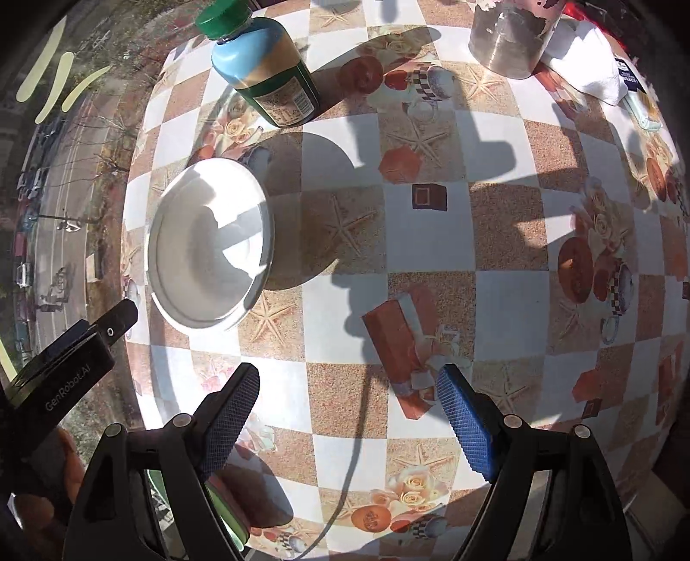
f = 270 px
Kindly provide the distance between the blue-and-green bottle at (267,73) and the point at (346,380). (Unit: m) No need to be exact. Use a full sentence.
In the real scene, the blue-and-green bottle at (267,73) and the point at (346,380) are separated by 0.24 meters, point to point.

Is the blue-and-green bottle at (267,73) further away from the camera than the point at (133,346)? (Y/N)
N

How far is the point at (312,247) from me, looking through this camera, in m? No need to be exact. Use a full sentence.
Measured from the camera, the point at (312,247) is 0.21 meters away.

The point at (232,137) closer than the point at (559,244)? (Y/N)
N

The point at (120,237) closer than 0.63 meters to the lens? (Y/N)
Y

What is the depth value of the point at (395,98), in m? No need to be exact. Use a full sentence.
The range from the camera to the point at (395,98) is 0.19 meters.

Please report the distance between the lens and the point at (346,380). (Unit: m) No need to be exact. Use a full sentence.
Measured from the camera, the point at (346,380) is 0.21 meters away.

